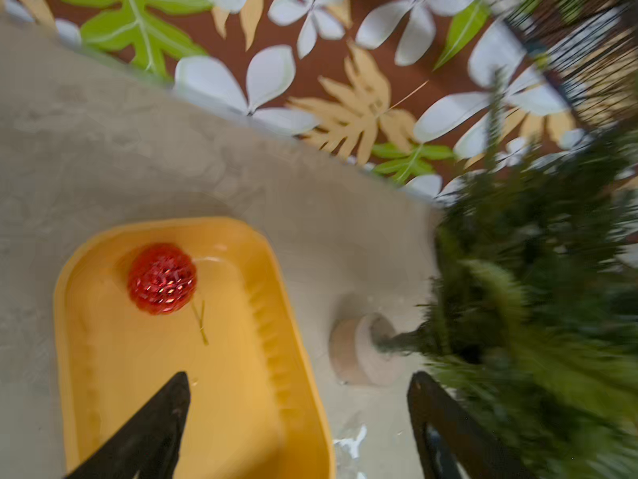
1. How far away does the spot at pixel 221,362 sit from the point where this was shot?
0.257 m
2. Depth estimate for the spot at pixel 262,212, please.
0.355 m
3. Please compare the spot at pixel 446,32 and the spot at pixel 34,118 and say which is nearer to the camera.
the spot at pixel 34,118
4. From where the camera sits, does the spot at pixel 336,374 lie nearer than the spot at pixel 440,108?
yes
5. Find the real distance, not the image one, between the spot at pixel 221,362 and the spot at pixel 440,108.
0.491 m
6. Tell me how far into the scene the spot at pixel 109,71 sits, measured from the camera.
0.304 m
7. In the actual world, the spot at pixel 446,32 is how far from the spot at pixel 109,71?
0.431 m
